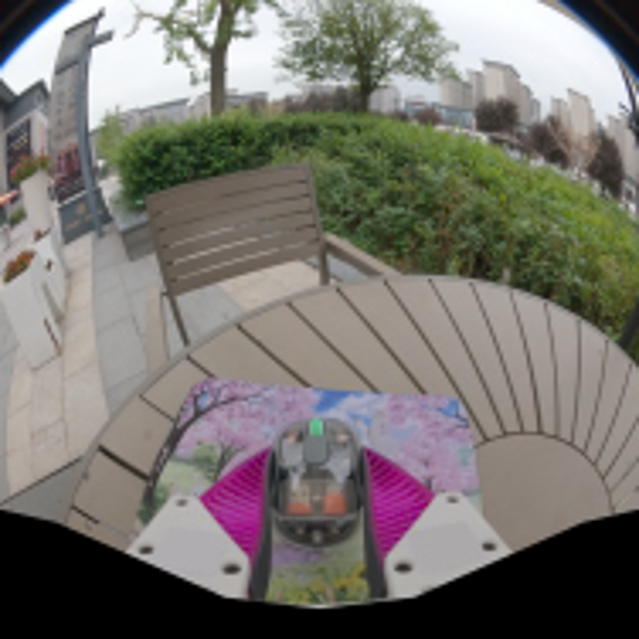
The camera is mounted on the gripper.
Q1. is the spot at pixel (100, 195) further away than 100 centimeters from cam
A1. yes

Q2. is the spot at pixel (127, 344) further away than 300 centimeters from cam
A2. no

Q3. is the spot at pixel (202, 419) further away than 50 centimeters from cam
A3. no

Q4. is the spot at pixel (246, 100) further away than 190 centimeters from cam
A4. yes

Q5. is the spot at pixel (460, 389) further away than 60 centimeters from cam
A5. no

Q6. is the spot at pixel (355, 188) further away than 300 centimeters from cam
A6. no

